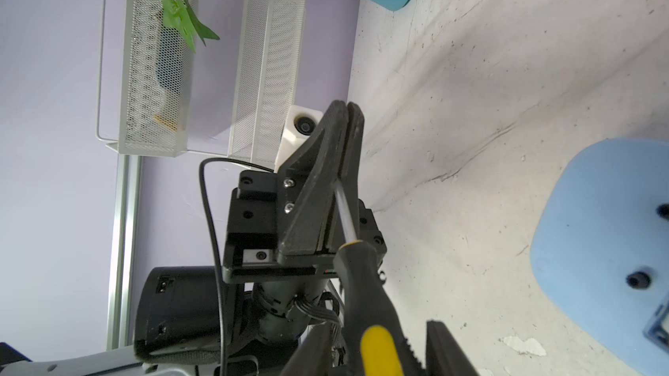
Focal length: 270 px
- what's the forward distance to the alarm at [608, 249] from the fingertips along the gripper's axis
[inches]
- Close to 1.5 inches.
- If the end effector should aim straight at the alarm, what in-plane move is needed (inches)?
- That's 4.3 inches right and 0.2 inches up.
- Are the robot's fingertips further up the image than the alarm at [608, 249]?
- No.
